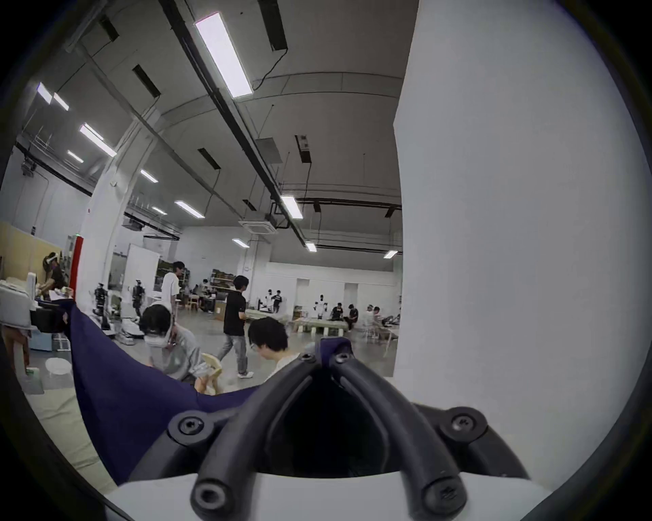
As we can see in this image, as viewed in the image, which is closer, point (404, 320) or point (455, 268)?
point (455, 268)

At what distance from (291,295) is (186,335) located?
749.7 centimetres

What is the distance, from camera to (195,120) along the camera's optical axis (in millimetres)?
3417

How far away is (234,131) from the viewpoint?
89.75 inches

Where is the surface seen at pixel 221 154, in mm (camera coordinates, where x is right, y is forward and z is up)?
(-3271, 4908, 3364)

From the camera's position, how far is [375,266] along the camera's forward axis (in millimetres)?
8736

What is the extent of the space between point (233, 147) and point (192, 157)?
5.832 feet

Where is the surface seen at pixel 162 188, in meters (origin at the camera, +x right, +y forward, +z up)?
(-7.118, 6.030, 3.183)

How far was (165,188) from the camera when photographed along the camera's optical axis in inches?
239.71

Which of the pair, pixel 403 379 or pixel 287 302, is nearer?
pixel 403 379

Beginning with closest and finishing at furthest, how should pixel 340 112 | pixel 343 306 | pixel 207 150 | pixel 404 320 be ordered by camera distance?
1. pixel 404 320
2. pixel 340 112
3. pixel 207 150
4. pixel 343 306

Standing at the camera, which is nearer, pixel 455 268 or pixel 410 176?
pixel 455 268

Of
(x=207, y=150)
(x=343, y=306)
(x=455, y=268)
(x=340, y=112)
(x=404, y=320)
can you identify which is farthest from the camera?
(x=343, y=306)

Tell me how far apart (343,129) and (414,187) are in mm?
4035

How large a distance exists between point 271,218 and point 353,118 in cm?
354.5

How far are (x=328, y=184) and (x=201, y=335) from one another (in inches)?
242.17

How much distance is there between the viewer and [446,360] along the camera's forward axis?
1.850ft

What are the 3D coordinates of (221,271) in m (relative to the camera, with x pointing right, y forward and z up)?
(-5.194, 8.690, -0.532)

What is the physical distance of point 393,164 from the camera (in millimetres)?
5009

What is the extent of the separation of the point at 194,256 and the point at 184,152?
5.849 meters

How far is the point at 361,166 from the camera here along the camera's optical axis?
532.0 cm

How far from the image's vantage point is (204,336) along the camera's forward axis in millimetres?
4223

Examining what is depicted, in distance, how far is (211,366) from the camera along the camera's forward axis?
134.0 cm
